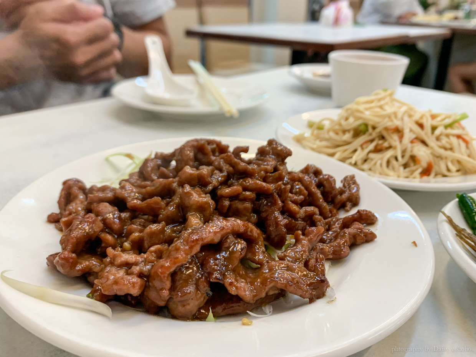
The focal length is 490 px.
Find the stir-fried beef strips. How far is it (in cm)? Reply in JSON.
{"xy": [208, 229], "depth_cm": 27.6}
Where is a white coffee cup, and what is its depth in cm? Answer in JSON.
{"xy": [364, 73], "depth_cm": 50.5}
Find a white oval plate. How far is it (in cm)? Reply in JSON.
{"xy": [199, 104], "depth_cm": 52.1}
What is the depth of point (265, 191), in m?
0.31
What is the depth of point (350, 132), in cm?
43.2
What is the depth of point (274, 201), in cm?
30.8
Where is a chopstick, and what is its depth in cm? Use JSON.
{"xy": [212, 88], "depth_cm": 51.2}
